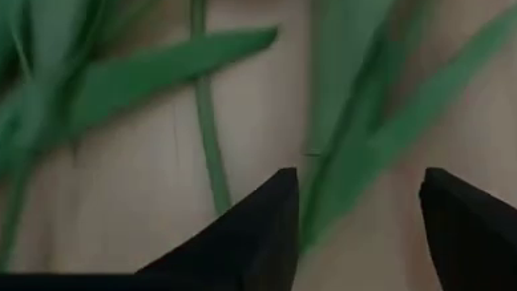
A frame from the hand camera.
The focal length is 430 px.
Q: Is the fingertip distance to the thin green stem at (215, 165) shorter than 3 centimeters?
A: Nope.
